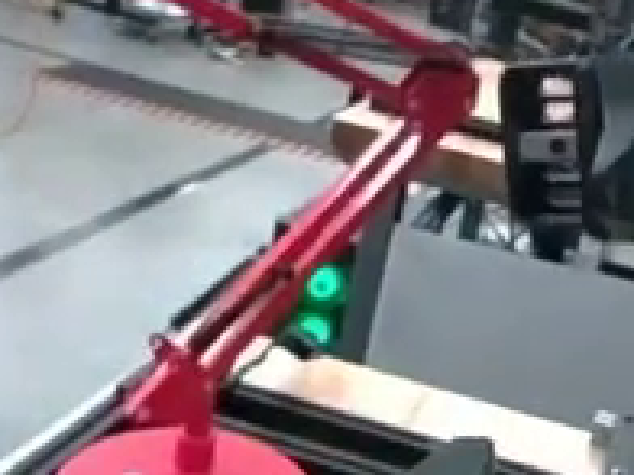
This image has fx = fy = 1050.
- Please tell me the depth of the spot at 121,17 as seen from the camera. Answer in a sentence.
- The depth is 6.52 meters.
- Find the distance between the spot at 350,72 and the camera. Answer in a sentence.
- The camera is 0.57 meters from the spot at 350,72.
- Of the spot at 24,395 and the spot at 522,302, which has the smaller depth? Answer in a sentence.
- The spot at 522,302 is closest.
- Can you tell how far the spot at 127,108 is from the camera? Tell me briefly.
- About 5.00 meters from the camera.
